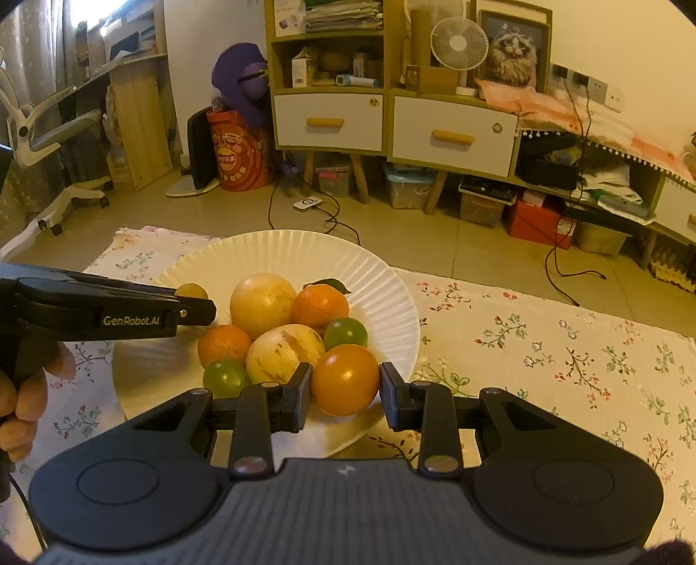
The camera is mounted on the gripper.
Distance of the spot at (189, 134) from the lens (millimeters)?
1027 mm

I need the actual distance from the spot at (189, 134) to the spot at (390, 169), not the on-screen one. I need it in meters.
0.777 m

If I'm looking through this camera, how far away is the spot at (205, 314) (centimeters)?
19.6 cm

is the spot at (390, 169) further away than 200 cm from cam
nope

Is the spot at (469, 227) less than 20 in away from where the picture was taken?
nope

